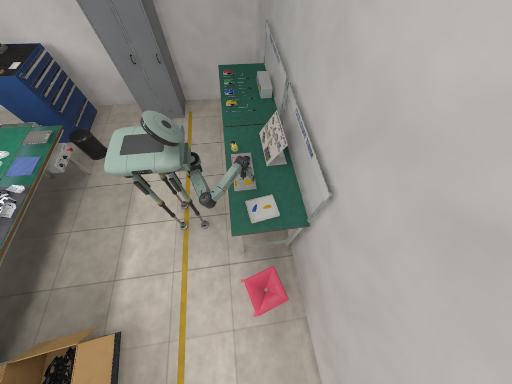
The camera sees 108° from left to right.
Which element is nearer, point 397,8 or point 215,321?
point 397,8

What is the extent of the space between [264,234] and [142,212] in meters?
1.537

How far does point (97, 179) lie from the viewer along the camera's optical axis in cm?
250.6

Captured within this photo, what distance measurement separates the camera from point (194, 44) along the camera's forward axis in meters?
2.608

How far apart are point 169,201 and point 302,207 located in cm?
172.4

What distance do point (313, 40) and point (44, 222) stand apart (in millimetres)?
3318

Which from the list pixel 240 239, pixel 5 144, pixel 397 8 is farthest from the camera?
pixel 5 144

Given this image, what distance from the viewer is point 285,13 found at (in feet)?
5.049

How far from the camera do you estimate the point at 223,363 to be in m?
1.667

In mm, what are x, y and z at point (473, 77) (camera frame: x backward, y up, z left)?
(-412, 254, -483)

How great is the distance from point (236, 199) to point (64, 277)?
2061 millimetres

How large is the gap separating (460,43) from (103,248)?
2.921 metres

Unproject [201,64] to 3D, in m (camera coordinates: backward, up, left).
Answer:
(-2.843, 1.953, 0.835)

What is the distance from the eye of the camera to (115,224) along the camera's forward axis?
2226 millimetres

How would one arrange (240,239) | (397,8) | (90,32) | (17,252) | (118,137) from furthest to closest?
1. (90,32)
2. (17,252)
3. (240,239)
4. (118,137)
5. (397,8)

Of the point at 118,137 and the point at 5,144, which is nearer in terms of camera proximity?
the point at 118,137

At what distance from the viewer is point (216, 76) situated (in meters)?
3.030

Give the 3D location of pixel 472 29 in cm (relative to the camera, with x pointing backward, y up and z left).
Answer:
(-40.5, 35.5, -47.2)

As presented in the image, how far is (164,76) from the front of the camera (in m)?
2.500

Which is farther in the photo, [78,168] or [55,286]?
[78,168]

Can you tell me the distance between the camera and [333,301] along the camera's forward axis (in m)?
1.222

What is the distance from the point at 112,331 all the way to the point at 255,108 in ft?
8.683

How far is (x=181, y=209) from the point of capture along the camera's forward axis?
2344 mm
